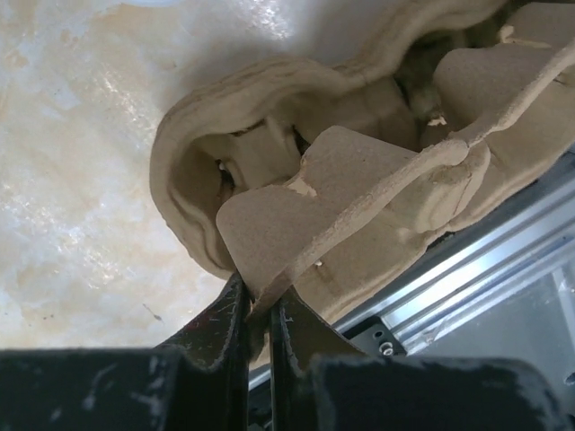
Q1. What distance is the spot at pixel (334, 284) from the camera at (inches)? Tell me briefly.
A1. I'd say 6.2 inches.

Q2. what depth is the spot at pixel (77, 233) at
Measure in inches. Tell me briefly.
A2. Around 9.8 inches.

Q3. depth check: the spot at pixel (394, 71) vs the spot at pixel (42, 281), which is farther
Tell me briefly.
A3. That's the spot at pixel (42, 281).

